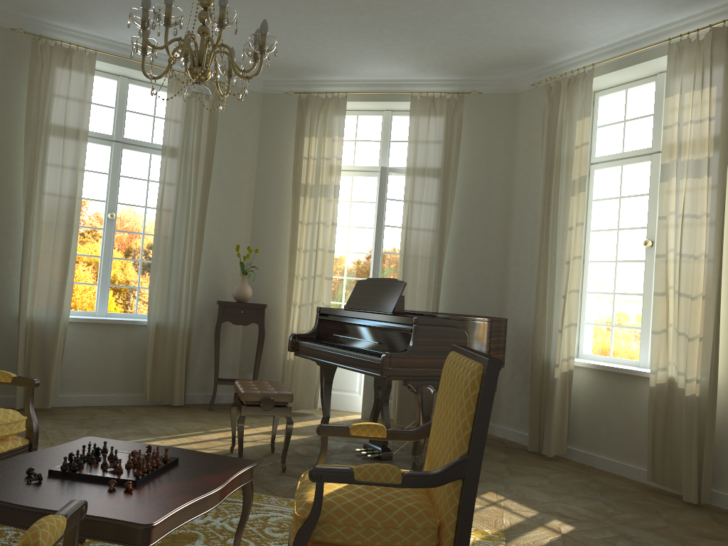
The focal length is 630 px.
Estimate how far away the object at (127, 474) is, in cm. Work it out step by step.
Edge pixels: (48, 474), (178, 463)
Real size ≈ 52.7 cm
Size in pixels = √((178 − 48)² + (474 − 463)²) = 130 px
Depth = focal length × real size ÷ size in pixels = 630 × 52.7 ÷ 130 = 255.4 cm
